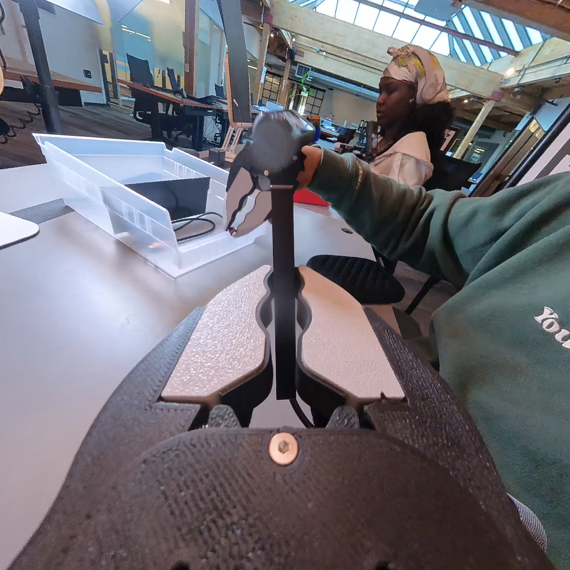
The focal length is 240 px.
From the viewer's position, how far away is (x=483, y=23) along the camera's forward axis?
449.9 centimetres

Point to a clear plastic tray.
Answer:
(148, 215)

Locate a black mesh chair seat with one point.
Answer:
(354,277)

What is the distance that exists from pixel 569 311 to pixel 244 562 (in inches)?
12.83

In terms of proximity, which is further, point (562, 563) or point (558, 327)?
point (558, 327)

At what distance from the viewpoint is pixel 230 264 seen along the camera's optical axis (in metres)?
0.39

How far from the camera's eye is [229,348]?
7.7cm

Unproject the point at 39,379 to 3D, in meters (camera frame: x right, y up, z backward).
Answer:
(-0.199, -0.077, -0.194)

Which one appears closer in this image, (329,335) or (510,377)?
(329,335)

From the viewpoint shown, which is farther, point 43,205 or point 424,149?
point 424,149

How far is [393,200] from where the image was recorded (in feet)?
1.30

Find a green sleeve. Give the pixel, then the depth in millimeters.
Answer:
[432, 222], 397 millimeters

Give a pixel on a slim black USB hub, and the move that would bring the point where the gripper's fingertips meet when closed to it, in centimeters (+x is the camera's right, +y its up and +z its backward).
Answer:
(282, 234), offset (-0.1, 1.5, 3.2)

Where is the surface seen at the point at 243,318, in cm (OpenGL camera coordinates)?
(-1.6, -1.2, -9.0)

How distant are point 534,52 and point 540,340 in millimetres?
7732

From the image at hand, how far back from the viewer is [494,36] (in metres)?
4.64

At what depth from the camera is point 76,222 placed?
14.82 inches

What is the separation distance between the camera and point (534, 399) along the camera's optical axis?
0.671ft

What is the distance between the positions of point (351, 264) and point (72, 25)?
22.012 ft

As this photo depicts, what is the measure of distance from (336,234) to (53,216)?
1.837 feet

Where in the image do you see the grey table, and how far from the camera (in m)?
(77, 308), 0.254 m

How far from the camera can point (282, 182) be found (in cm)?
31.3
